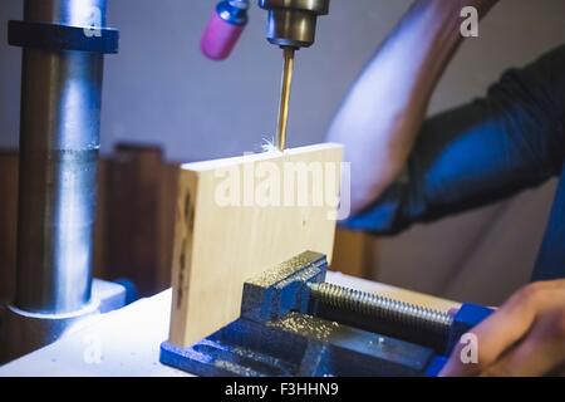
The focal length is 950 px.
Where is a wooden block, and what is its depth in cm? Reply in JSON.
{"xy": [245, 228], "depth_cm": 60.3}
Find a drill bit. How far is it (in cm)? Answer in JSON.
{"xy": [285, 97], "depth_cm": 64.0}
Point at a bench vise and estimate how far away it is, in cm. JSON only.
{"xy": [324, 332], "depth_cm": 61.0}
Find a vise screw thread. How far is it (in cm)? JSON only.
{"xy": [382, 308], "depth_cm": 63.4}
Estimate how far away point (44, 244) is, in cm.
67.4
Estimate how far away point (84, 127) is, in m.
0.673
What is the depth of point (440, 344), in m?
0.631
